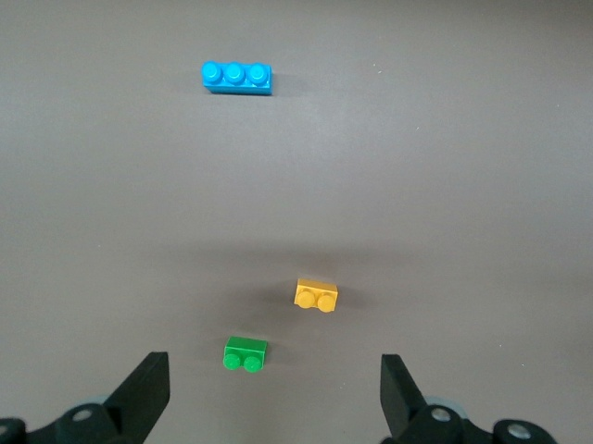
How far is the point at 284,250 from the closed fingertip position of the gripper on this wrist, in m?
0.408

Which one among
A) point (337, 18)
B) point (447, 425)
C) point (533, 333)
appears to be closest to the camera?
point (447, 425)

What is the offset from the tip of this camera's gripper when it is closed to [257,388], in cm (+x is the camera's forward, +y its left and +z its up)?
(44.3, 6.1, -21.3)

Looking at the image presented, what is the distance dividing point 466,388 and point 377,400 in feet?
0.500

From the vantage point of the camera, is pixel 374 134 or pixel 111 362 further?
pixel 111 362

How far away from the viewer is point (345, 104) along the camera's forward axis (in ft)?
1.772

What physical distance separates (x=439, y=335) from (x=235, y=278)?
34.9 centimetres

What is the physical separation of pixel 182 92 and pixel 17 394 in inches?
22.97

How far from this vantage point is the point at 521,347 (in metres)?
0.594

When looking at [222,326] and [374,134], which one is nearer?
[374,134]

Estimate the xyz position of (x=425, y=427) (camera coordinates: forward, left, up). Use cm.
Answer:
(10.0, -3.6, -5.7)

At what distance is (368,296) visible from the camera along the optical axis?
58.2cm

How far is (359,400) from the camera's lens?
24.00 inches

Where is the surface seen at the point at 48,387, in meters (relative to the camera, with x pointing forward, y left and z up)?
(0.608, 0.429, -0.276)

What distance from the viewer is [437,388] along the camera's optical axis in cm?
60.6

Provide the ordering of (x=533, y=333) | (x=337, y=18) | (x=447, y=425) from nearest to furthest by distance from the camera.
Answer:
(x=447, y=425), (x=337, y=18), (x=533, y=333)

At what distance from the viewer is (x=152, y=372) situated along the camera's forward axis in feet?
0.438

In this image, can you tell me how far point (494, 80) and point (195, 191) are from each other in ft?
1.583

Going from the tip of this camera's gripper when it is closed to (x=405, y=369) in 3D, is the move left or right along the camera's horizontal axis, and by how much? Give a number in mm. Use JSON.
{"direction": "right", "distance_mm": 57}

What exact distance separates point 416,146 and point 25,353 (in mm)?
725

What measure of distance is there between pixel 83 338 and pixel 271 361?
1.035 ft

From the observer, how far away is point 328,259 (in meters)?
0.574

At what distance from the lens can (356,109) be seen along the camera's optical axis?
541 mm

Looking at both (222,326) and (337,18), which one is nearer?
(337,18)

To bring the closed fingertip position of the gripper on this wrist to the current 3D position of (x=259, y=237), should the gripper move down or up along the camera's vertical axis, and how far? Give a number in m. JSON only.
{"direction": "up", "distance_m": 0.044}

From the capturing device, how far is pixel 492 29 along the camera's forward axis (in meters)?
0.524

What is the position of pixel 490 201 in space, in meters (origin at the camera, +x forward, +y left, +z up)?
(0.559, -0.300, 0.039)
